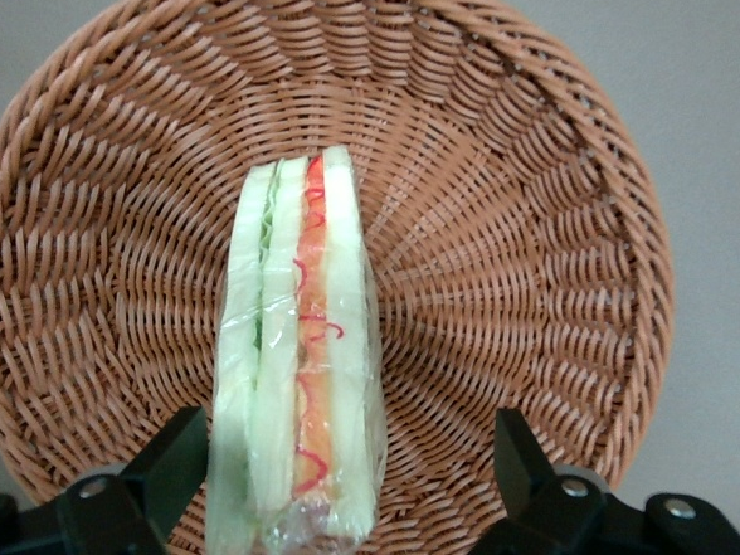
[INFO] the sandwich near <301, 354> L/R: left
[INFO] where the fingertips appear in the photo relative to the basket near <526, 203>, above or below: below
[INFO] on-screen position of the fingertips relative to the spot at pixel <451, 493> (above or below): above
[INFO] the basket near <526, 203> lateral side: right
